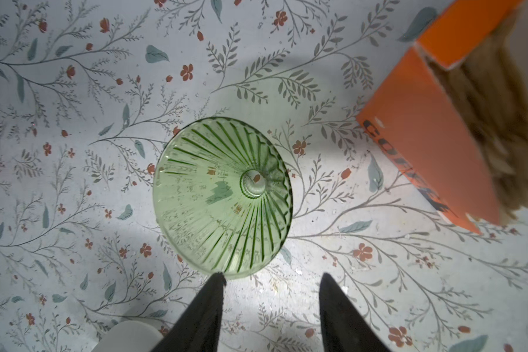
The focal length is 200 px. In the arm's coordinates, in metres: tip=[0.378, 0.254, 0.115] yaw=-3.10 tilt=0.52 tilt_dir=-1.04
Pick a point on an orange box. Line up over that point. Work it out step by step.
Orange box: pixel (427, 137)
Spot straight below the gripper: (296, 225)
Offset right in the picture ≈ 0.072 m
Offset up in the picture ≈ 0.065 m
Picture right, in the arm's axes = (cos(yaw), sin(yaw)) = (cos(-3.10), sin(-3.10)) = (-0.999, -0.042)
Picture up, in the arm's axes = (-sin(yaw), cos(yaw)) = (0.042, -0.999)
Move = offset right × picture right + offset up × picture up = 0.072 × (-0.999, -0.042) + 0.065 × (0.042, -0.999) = (-0.069, -0.068) m
Target = tip + move = (0.378, 0.254) + (-0.069, -0.068) = (0.309, 0.186) m
Distance to move = √((-0.069)² + (-0.068)²) = 0.097 m
Lined up already (within 0.02 m)? 0.097 ≥ 0.02, so no
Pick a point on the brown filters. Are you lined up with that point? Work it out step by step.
Brown filters: pixel (493, 122)
Spot straight below the gripper: (296, 225)
Offset right in the picture ≈ 0.081 m
Offset up in the picture ≈ 0.066 m
Picture right, in the arm's axes = (cos(yaw), sin(yaw)) = (cos(-3.10), sin(-3.10)) = (-0.999, -0.042)
Picture up, in the arm's axes = (-sin(yaw), cos(yaw)) = (0.042, -0.999)
Move = offset right × picture right + offset up × picture up = 0.081 × (-0.999, -0.042) + 0.066 × (0.042, -0.999) = (-0.078, -0.069) m
Target = tip + move = (0.378, 0.254) + (-0.078, -0.069) = (0.300, 0.185) m
Distance to move = √((-0.078)² + (-0.069)²) = 0.104 m
Lined up (within 0.02 m)? 0.104 ≥ 0.02, so no
